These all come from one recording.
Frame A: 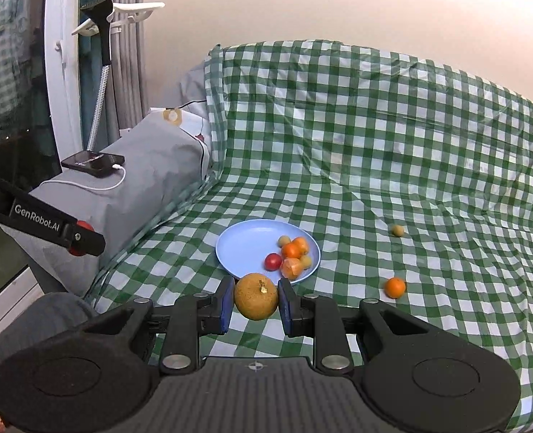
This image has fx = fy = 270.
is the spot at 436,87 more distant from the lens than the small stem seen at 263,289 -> yes
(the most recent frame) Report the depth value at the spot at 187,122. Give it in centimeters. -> approximately 76.7 cm
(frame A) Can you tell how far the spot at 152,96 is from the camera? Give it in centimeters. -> approximately 106.2 cm
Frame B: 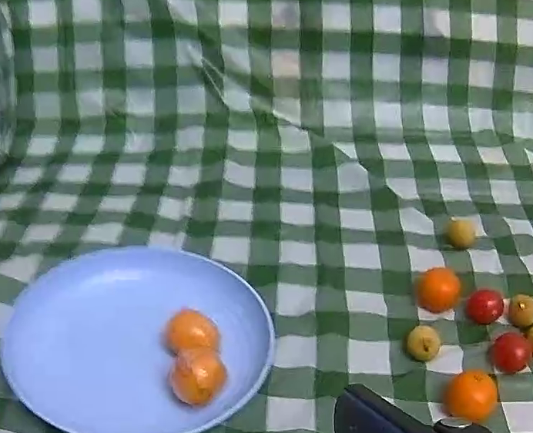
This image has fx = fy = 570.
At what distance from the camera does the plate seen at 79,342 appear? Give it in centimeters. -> approximately 41.1 cm
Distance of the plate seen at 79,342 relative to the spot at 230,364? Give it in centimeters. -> approximately 11.6 cm
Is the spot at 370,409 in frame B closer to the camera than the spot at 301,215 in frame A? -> yes
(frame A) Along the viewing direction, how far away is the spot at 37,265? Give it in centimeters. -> approximately 31.7 cm
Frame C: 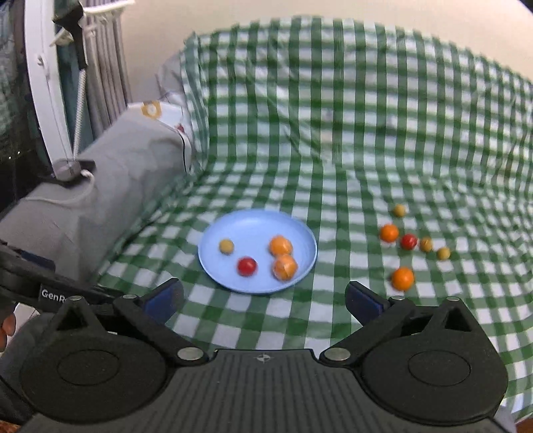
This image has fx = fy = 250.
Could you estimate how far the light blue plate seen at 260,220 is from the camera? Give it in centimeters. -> approximately 48.6 cm
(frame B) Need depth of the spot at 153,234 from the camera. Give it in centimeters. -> approximately 52.5 cm
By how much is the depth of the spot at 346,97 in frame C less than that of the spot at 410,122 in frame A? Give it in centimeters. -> 8.9 cm
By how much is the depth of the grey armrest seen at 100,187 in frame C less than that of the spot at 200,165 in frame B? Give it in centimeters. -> 24.4 cm
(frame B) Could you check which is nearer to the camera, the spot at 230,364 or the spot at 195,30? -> the spot at 230,364
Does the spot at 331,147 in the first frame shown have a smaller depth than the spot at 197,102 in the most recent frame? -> no
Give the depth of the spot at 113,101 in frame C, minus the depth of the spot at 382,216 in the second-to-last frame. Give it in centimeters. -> 24.2 cm
